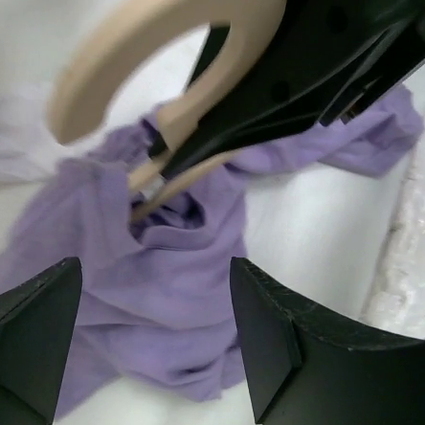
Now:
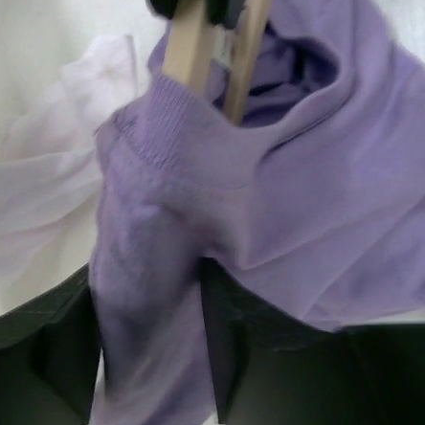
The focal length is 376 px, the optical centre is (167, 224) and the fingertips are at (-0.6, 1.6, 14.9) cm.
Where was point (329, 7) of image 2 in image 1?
[224, 194]
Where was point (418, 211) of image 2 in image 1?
[202, 330]
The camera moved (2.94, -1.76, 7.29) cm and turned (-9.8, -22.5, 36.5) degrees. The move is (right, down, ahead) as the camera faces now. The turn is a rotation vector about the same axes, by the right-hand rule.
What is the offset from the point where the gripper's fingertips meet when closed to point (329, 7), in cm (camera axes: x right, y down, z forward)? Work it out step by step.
In image 1: (224, 194)
Lens distortion: too large to triangulate
Depth ≈ 22.3 cm
Right of the camera ≈ 9.8 cm
Down from the camera ≈ -13.1 cm
Offset = (right, down, depth) − fingertips = (9.8, -13.1, 22.3) − (-0.6, 1.6, 14.9) = (10.4, -14.7, 7.4) cm
Between the fingers? no
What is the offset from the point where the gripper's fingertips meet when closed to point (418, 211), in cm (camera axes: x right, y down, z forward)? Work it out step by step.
In image 1: (202, 330)
Lens distortion: too large to triangulate
Depth ≈ 19.4 cm
Right of the camera ≈ 13.1 cm
Down from the camera ≈ -0.7 cm
Offset = (right, down, depth) − fingertips = (13.1, -0.7, 19.4) − (-0.6, 1.6, 14.9) = (13.7, -2.3, 4.5) cm
Between the fingers? no
